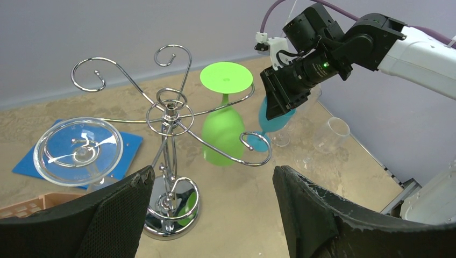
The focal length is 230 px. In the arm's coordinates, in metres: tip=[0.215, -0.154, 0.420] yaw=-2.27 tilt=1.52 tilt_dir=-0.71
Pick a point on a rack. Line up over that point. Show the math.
Rack: pixel (171, 217)
Where the gripper would land: below the picture
Offset right in the picture ≈ -0.036 m
Offset up in the picture ≈ 0.094 m
Picture right, in the arm's axes = (cos(yaw), sin(yaw)) = (cos(-2.27), sin(-2.27)) = (-0.644, -0.765)
Picture up, in the arm's axes = (-sin(yaw), cos(yaw)) = (0.765, -0.644)
Move = offset right × picture right + offset up × picture up = -0.036 × (-0.644, -0.765) + 0.094 × (0.765, -0.644) = (0.095, -0.033) m
New position = tip + move = (0.215, -0.154) + (0.095, -0.033) = (0.310, -0.187) m
Length of the move = √(0.095² + (-0.033)²) = 0.101 m
Lined up before moving (within 0.02 m)? 0.101 ≥ 0.02, so no
